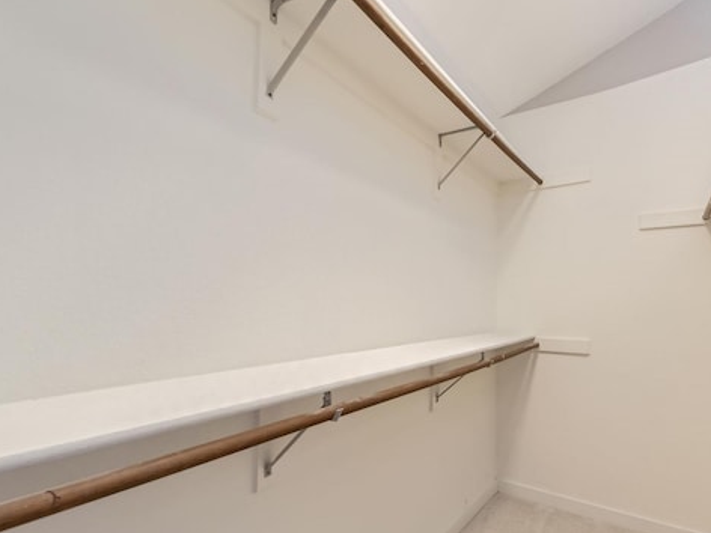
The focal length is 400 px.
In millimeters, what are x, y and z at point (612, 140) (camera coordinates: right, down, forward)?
(1547, -747, 2280)

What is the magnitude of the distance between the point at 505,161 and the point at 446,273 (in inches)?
30.5

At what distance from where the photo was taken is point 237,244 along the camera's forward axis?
1.13 meters

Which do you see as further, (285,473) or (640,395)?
(640,395)

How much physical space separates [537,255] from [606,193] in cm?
53

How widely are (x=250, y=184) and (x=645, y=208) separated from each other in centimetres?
216

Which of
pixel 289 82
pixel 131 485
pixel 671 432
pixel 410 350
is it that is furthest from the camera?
pixel 671 432

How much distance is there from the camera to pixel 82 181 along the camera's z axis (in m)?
0.88

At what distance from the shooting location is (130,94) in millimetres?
963

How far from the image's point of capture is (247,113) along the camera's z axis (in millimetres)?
1194

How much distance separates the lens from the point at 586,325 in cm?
225

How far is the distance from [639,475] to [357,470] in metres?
1.76

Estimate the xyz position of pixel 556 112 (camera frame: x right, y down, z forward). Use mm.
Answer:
(1303, -981, 2500)

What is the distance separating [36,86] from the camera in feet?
2.76

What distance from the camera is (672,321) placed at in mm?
1980

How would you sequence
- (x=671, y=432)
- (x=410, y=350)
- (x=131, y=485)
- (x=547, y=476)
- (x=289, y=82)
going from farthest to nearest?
(x=547, y=476) → (x=671, y=432) → (x=410, y=350) → (x=289, y=82) → (x=131, y=485)

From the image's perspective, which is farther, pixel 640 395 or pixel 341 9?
pixel 640 395

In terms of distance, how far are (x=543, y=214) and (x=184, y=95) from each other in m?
2.18

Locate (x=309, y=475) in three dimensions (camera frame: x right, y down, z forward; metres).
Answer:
(-0.14, 0.67, 1.23)

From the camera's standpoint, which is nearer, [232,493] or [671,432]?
[232,493]

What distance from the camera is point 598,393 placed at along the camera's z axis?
85.4 inches

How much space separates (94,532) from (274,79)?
119 centimetres

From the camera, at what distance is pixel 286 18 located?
1.31 metres
